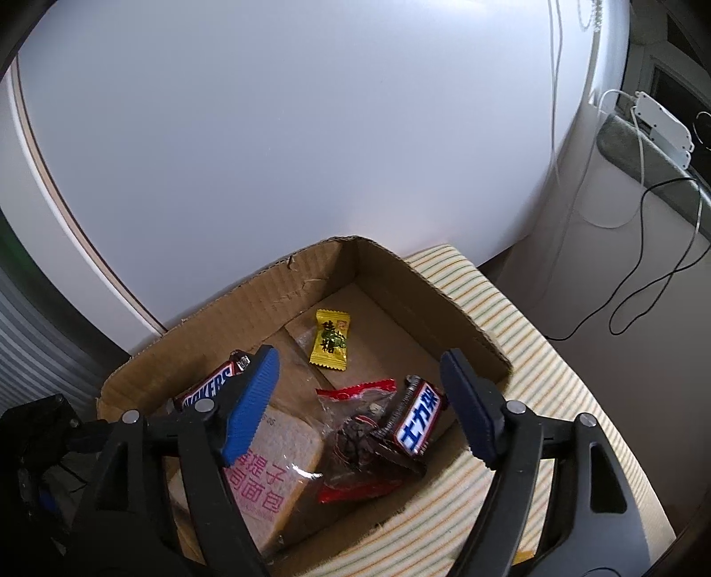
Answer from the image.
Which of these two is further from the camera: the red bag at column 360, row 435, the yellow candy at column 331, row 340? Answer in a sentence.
Measured from the camera, the farther of the red bag at column 360, row 435 and the yellow candy at column 331, row 340 is the yellow candy.

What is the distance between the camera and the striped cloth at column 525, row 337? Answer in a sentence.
The striped cloth at column 525, row 337 sits 21.9 centimetres from the camera.

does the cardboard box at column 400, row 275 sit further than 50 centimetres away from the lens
no

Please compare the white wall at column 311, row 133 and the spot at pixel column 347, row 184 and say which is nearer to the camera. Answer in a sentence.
Between the white wall at column 311, row 133 and the spot at pixel column 347, row 184, the lens is nearest to the white wall at column 311, row 133.

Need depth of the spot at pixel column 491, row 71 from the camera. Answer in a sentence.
The spot at pixel column 491, row 71 lies at roughly 16.9 centimetres from the camera.

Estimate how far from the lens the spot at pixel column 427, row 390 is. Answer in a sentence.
The z-distance from the camera to the spot at pixel column 427, row 390 is 16.8 centimetres.

